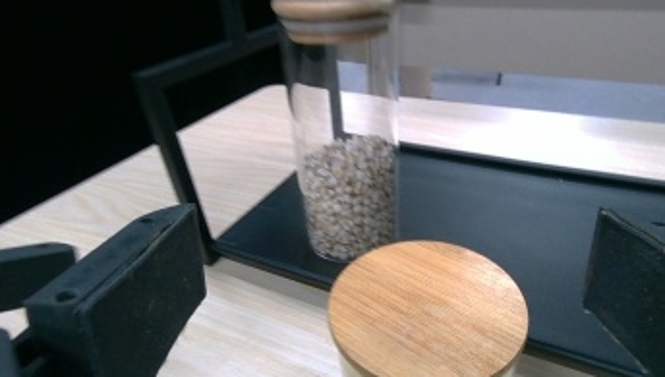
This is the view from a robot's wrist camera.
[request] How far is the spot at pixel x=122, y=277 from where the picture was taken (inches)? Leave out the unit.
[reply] 2.7
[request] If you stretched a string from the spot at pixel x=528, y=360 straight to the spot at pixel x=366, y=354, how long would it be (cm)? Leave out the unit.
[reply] 12.2
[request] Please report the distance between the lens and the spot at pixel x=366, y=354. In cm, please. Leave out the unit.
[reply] 14.7
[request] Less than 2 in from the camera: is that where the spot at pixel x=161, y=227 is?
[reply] no
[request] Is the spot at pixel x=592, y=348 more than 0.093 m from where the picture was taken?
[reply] yes
